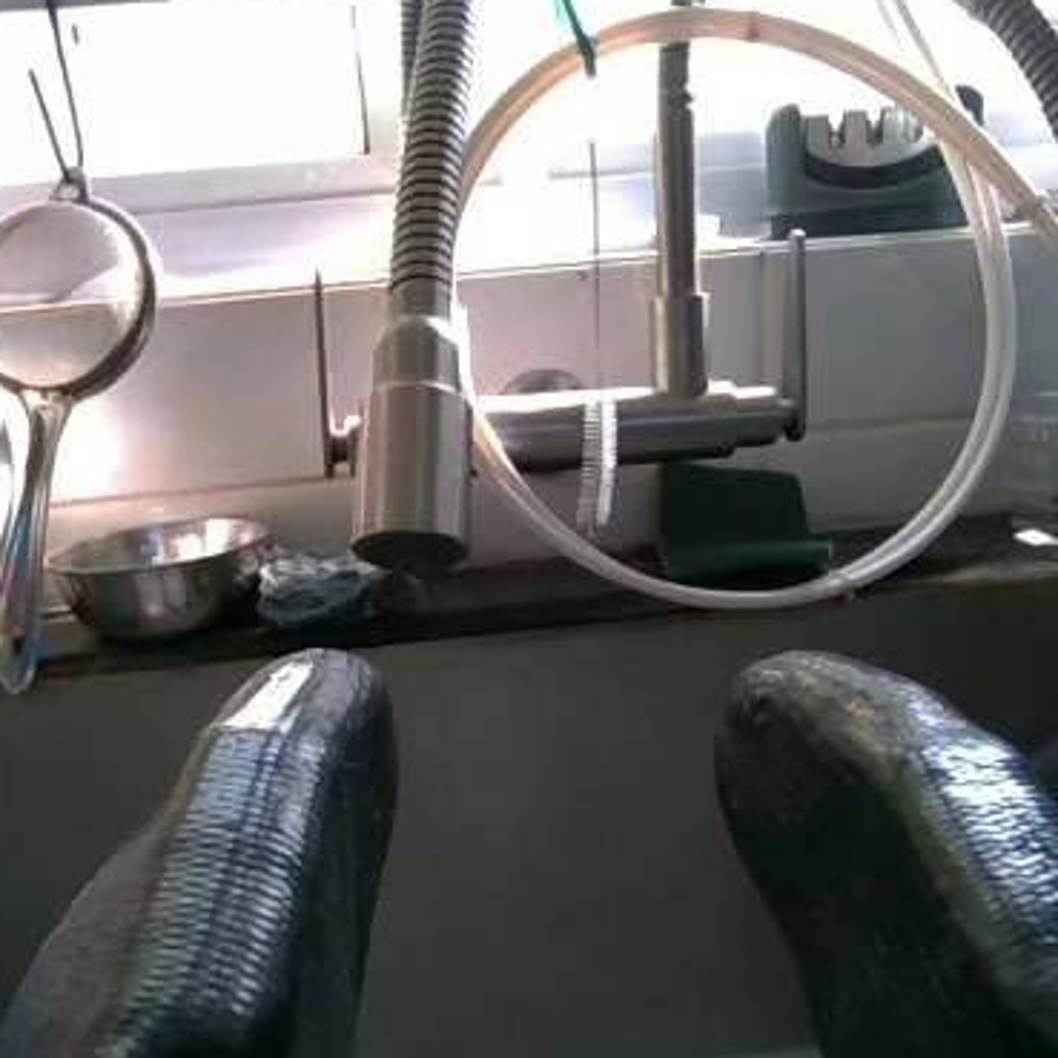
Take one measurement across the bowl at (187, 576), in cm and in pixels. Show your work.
Real size ≈ 6.9 cm
Edge pixels: (66, 597), (258, 565)
Size in pixels = sqrt((258 - 66)^2 + (597 - 565)^2) = 195 px
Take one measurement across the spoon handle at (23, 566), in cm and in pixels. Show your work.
Real size ≈ 10.8 cm
Edge pixels: (8, 692), (44, 396)
Size in pixels = sqrt((44 - 8)^2 + (692 - 396)^2) = 298 px
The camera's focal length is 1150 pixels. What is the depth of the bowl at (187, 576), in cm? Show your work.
Distance from the camera = focal length * real size / size in pixels = 1150 * 6.9 / 195 = 40.7 cm
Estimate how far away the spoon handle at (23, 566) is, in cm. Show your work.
Distance from the camera = focal length * real size / size in pixels = 1150 * 10.8 / 298 = 41.7 cm
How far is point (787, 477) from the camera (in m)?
0.47
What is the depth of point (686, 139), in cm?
39.9
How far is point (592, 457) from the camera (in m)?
0.39
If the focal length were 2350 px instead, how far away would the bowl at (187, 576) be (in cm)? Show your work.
Distance from the camera = focal length * real size / size in pixels = 2350 * 6.9 / 195 = 83.2 cm
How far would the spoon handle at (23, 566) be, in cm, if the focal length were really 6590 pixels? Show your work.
Distance from the camera = focal length * real size / size in pixels = 6590 * 10.8 / 298 = 238.8 cm
